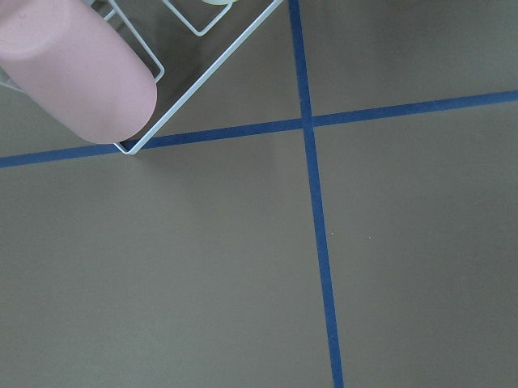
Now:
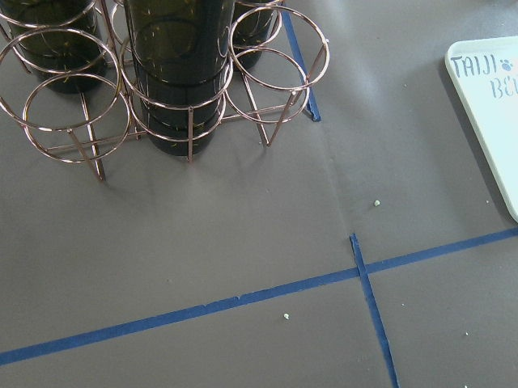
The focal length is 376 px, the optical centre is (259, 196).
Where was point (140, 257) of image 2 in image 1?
[499, 31]
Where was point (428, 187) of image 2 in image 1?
out of view
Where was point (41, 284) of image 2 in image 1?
[405, 49]
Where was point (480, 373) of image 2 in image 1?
out of view
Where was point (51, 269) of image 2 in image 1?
[414, 36]
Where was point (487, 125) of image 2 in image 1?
out of view
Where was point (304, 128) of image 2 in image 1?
out of view
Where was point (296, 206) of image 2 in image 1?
out of view
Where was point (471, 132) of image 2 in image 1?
out of view
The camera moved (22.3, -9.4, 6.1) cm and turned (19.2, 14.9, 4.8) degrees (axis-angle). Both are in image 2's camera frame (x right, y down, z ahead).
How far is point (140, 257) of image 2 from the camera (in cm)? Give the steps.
In image 1: (499, 31)
Lens distortion: small
Without the rotation = (499, 31) rotated by (-19.2, -14.9, -4.8) degrees = (358, 165)
Parallax in x = 358 - 140 = 218 px
Pixels from centre = 358 - 259 = 99 px
Depth = (focal length * move right - pixels from centre * move ahead) / parallax = (376 * 22.3 - 99 * 6.1) / 218 = (8384.8 - 603.9) / 218 = 7780.9 / 218 = 35.7 cm
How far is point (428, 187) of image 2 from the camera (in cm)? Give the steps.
In image 1: out of view, so can't triangulate
Depth ~ 44.2 cm
